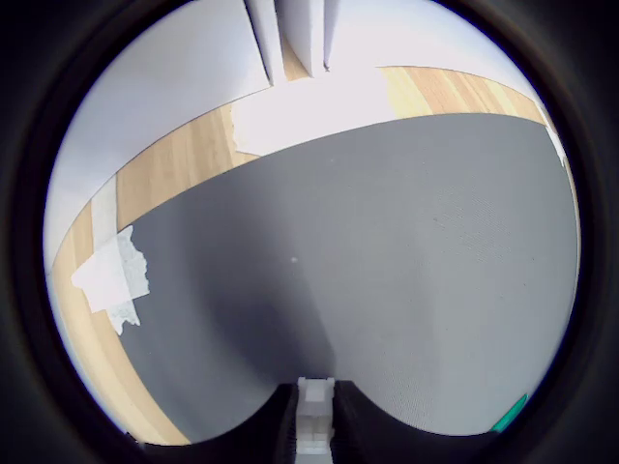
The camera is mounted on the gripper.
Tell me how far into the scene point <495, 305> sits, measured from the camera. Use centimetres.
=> Estimated at 8.6 centimetres.
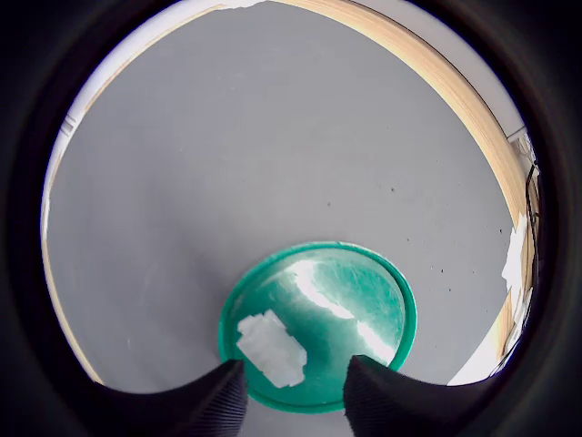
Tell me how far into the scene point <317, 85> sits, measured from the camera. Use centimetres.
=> Estimated at 11.3 centimetres.
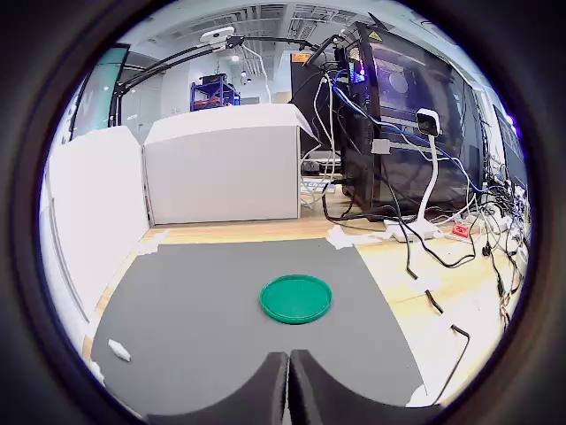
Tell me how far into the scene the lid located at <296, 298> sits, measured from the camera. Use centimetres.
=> Estimated at 28.8 centimetres.
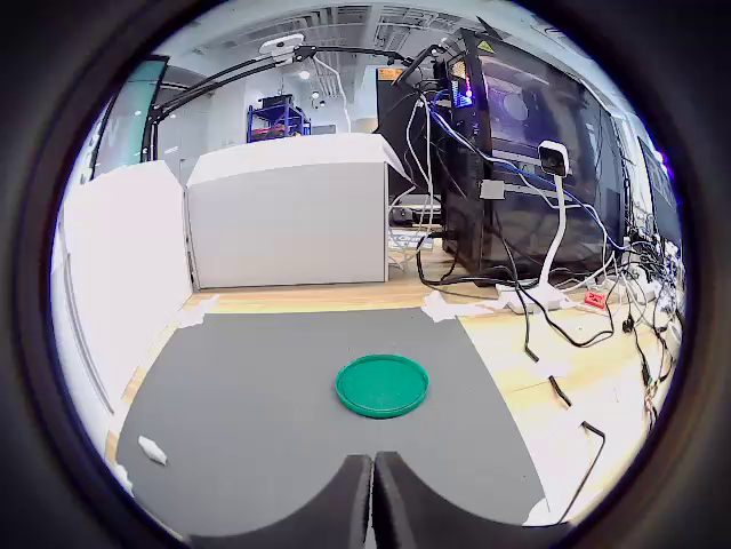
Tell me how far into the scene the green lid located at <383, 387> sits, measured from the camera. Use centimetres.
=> Estimated at 28.6 centimetres.
